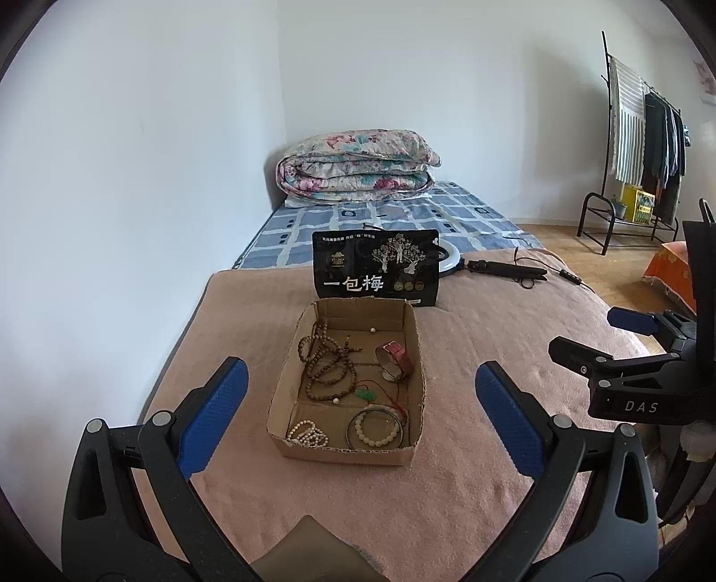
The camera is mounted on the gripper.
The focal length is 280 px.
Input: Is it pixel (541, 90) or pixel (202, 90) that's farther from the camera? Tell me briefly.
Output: Between pixel (541, 90) and pixel (202, 90), the object deeper in the scene is pixel (541, 90).
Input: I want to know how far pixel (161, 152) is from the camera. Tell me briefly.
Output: From where the picture was taken, pixel (161, 152) is about 40.4cm away.
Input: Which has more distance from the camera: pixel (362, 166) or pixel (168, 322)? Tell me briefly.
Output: Comparing pixel (362, 166) and pixel (168, 322), the more distant object is pixel (362, 166).
